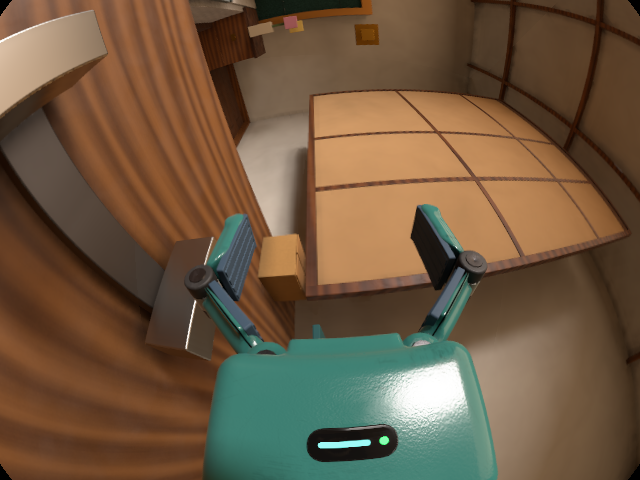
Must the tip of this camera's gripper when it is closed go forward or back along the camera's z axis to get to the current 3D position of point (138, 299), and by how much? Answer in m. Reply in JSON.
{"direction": "forward", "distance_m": 0.026}

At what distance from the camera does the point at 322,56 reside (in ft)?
6.811

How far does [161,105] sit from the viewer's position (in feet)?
0.695

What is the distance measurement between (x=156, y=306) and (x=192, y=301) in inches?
1.71

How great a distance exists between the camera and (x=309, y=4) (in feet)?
4.816

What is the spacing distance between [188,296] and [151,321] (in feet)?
0.153

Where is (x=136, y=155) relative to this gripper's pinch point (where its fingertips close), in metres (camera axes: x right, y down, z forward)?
(-0.199, -0.079, 0.046)

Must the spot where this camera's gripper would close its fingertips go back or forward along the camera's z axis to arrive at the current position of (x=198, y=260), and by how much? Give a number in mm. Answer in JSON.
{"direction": "forward", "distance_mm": 67}

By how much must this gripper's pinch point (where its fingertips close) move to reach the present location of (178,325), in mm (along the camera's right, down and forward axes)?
(-125, 80, 26)

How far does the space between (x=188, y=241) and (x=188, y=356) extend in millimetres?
116

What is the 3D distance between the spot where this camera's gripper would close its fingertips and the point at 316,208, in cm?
63.7

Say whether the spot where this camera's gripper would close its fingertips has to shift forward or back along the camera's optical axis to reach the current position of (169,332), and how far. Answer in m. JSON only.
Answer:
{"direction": "forward", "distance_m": 0.023}

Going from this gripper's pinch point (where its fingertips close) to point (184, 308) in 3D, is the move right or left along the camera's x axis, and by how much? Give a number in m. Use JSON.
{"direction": "left", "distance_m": 0.123}

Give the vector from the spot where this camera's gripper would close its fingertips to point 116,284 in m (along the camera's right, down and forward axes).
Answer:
(-0.177, 0.046, 0.006)

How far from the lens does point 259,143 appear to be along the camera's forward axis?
2238 millimetres

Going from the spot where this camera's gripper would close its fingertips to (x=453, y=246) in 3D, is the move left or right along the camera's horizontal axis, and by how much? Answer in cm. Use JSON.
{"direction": "right", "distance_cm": 5.4}

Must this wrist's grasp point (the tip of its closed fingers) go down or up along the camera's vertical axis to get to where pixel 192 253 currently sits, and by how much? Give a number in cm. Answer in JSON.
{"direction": "down", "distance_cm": 2.2}

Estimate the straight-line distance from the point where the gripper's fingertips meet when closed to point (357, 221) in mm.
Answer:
584

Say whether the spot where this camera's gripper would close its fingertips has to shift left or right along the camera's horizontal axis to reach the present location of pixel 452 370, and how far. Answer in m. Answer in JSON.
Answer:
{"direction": "right", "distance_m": 0.025}

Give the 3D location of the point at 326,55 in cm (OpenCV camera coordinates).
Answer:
(7.3, -205.9, 206.7)
